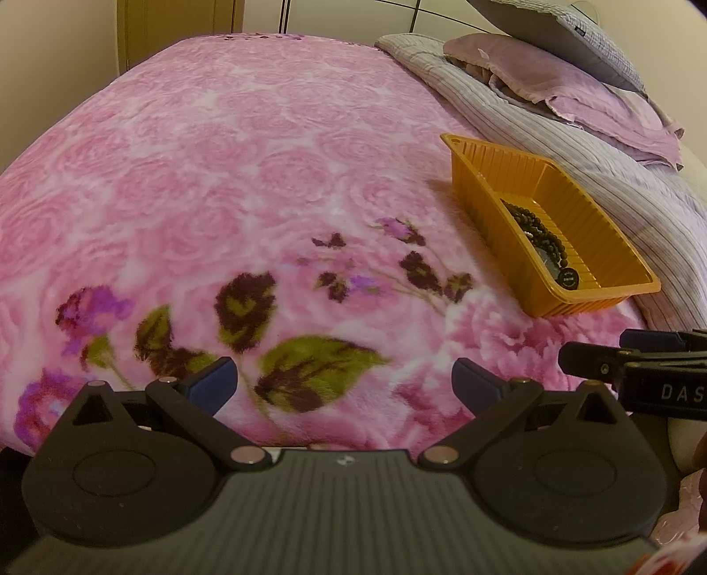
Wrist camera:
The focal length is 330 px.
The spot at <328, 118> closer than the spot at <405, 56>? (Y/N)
Y.
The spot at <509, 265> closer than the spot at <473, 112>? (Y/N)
Y.
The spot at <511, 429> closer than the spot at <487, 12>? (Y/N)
Y.
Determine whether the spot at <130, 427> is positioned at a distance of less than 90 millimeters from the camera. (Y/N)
Y.
